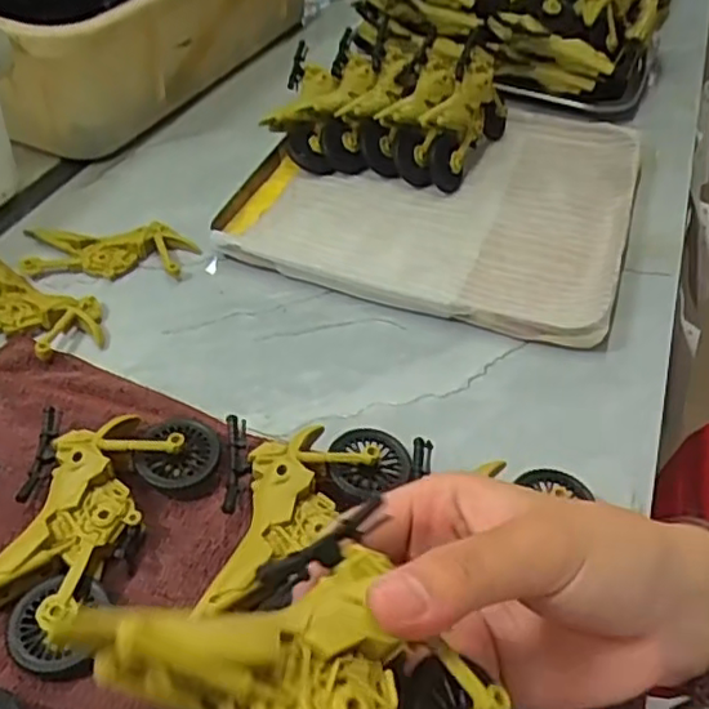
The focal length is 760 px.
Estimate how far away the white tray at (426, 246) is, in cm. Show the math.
Edge pixels: (233, 195), (622, 265)
Physical size ≈ 27.0 cm
Apparent size = √((622 - 233)² + (265 - 195)²) = 395 px
Distance = focal length · physical size / apparent size = 760 · 27.0 / 395 = 51.9 cm
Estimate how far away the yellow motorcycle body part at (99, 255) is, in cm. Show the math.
Edge pixels: (21, 260), (201, 253)
Physical size ≈ 10.7 cm
Apparent size = √((201 - 21)² + (260 - 253)²) = 180 px
Distance = focal length · physical size / apparent size = 760 · 10.7 / 180 = 45.2 cm
